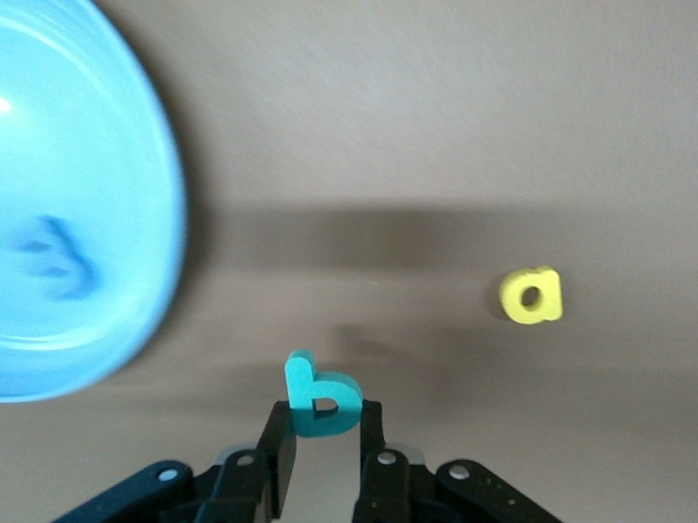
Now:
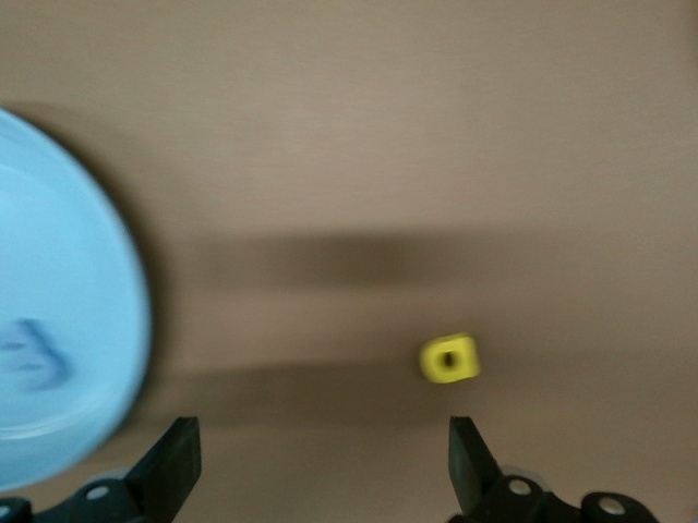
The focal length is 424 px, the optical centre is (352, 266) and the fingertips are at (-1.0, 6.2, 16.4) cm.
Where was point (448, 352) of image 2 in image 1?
[532, 287]
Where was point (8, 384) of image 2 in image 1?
[30, 288]
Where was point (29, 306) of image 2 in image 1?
[56, 203]
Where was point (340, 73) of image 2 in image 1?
out of view
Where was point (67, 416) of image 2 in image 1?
[93, 330]
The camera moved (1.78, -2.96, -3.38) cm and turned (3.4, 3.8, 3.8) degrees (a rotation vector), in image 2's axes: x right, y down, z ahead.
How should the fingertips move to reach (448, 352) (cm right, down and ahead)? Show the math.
In image 1: (532, 287)
Lens distortion: small
Without the rotation = (532, 287) rotated by (-3.4, -3.8, -3.8) degrees = (502, 301)
Parallax in x = 502 - 448 = 54 px
Pixels from centre = 502 - 352 = 150 px
Depth = (focal length * move right - pixels from centre * move ahead) / parallax = (424 * 1.78 - 150 * (-3.38)) / 54 = (754.72 - (-507)) / 54 = 1261.72 / 54 = 23.4 cm
Right of the camera = (x - centre x) * depth / focal length = (448 - 352) * 23.4 / 424 = 5.3 cm
Down from the camera = (y - centre y) * depth / focal length = (352 - 266) * 23.4 / 424 = 4.7 cm
From the fingertips = (right, down, depth) - fingertips = (5.3, 4.7, 23.4) - (-1.0, 6.2, 16.4) = (6.3, -1.5, 7.0) cm
Between the fingers? no
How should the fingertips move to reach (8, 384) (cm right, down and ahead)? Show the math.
In image 1: (30, 288)
Lens distortion: small
Without the rotation = (30, 288) rotated by (-3.4, -3.8, -3.8) degrees = (-16, 339)
Parallax in y = 339 - 384 = -45 px
Pixels from centre = 339 - 266 = 73 px
Depth = (focal length * move down - pixels from centre * move ahead) / parallax = (424 * (-2.96) - 73 * (-3.38)) / (-45) = (-1255.04 - (-246.74)) / (-45) = -1008.3 / (-45) = 22.4 cm
Right of the camera: about -18.4 cm
Down from the camera: about 6.3 cm
From the fingertips = (right, down, depth) - fingertips = (-18.4, 6.3, 22.4) - (-1.0, 6.2, 16.4) = (-17.4, 0.1, 6.0) cm
Between the fingers? no
